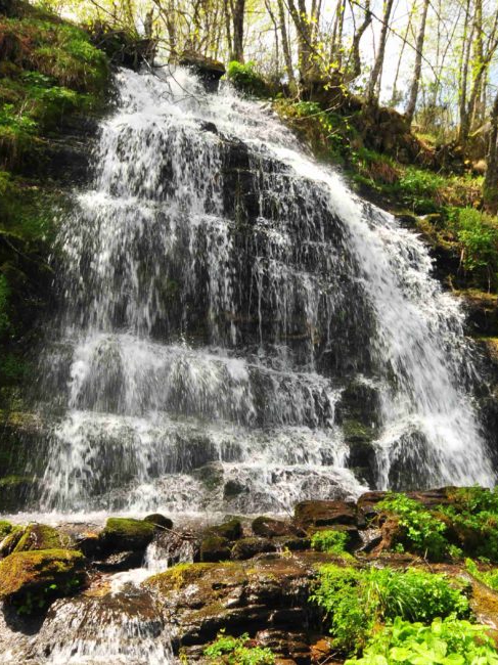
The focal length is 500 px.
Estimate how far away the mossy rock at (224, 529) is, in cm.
546.1
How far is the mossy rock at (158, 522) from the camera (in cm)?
556.6
